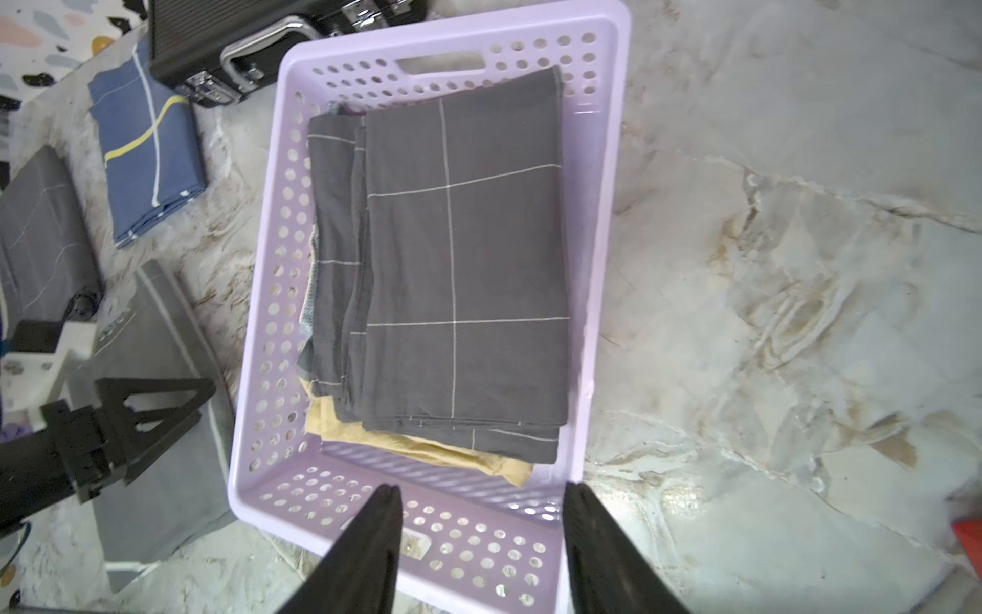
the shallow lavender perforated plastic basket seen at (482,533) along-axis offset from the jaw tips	9 cm
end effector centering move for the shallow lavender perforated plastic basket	left: 0 cm and down: 16 cm
